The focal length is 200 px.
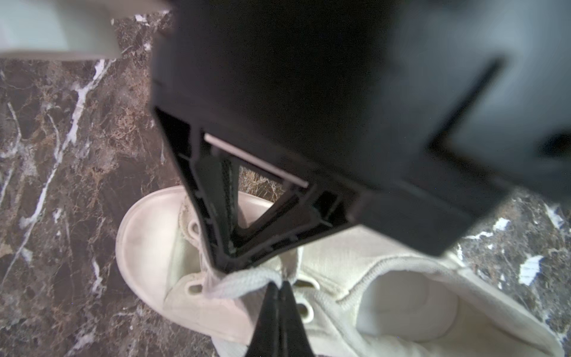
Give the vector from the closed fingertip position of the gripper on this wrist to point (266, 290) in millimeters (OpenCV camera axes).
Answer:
(-4, -1, 0)

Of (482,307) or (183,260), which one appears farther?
(183,260)

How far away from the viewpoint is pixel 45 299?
18.0 cm

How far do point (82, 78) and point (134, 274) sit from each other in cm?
20.9

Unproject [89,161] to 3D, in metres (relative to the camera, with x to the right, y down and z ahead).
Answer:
(-0.186, -0.015, 0.198)

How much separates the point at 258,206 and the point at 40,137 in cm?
24.5

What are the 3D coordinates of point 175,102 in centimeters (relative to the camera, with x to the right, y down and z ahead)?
(-2.4, -1.6, 4.6)

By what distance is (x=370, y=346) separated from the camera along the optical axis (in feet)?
0.311

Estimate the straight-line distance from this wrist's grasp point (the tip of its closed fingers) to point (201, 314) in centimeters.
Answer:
7.0

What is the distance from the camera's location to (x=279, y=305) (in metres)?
0.077

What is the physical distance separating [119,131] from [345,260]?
23.2 centimetres

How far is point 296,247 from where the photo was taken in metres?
0.073

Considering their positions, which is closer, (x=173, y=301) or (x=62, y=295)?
(x=173, y=301)

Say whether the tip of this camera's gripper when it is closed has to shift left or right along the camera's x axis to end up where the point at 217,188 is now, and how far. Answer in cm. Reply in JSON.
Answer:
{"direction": "left", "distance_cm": 2.1}

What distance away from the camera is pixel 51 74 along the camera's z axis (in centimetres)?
21.4

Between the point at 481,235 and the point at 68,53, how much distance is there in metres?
0.275

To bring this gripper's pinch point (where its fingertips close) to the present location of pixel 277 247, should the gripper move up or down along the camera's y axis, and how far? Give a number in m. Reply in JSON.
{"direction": "up", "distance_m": 0.025}

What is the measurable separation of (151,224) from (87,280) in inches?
4.56

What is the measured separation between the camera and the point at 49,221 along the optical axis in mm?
191

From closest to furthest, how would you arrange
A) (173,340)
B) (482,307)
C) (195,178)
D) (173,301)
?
1. (195,178)
2. (482,307)
3. (173,301)
4. (173,340)

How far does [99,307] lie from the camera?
0.177 metres

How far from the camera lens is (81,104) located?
0.679 ft

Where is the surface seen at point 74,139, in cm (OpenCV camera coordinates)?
(-20.5, -3.7, 20.2)

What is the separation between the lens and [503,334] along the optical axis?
0.097 meters

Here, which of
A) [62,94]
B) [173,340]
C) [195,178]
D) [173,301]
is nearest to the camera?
[195,178]

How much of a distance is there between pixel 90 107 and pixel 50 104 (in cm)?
4.5

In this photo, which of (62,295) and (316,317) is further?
(62,295)
